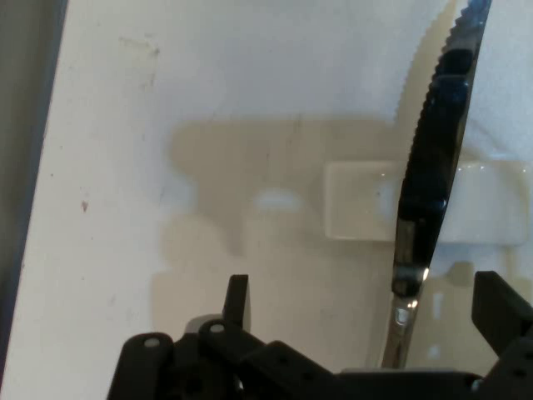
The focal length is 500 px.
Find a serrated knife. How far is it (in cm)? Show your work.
Position in the image: (433, 167)
Edge pixels: (404, 176), (451, 187)
Size in the image = sqrt((451 - 404)^2 + (187 - 176)^2) = 48 px
Real size ≈ 1.7 cm
Depth = focal length * real size / size in the image = 500 * 1.7 / 48 = 17.7 cm
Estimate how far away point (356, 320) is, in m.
0.22
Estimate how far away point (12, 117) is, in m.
0.26
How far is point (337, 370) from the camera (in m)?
0.23
